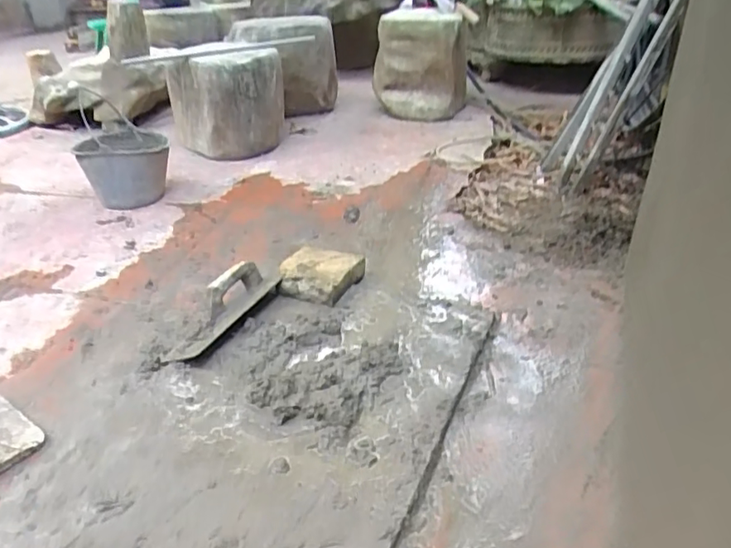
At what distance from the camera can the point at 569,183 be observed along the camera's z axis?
1819 mm

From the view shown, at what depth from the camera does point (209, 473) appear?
0.84 m

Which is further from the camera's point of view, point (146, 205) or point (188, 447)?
point (146, 205)

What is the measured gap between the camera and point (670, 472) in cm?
83.2

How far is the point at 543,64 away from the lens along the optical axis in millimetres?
2533

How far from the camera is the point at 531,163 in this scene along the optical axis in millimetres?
2032

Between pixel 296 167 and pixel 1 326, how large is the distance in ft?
3.65

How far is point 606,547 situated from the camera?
760mm

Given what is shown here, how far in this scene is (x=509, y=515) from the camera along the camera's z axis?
808mm

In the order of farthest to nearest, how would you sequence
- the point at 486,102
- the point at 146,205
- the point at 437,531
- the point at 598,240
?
the point at 486,102, the point at 146,205, the point at 598,240, the point at 437,531

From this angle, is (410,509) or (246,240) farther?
(246,240)

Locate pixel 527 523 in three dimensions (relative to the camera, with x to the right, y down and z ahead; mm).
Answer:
(214, 330, 799)

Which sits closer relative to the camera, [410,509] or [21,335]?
[410,509]

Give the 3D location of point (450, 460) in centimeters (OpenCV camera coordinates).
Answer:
(12.4, 27.5, 88.0)

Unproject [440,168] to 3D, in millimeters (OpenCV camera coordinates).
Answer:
(239, -343, 1935)

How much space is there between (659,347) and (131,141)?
1601 mm

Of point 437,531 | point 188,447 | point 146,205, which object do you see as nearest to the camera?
point 437,531

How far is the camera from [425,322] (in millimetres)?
1154

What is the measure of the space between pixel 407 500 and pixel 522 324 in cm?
50.0

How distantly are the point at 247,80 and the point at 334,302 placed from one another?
1.10 m

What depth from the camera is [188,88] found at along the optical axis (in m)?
2.19

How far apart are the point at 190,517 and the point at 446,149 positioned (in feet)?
5.21

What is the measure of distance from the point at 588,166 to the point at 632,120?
0.24m
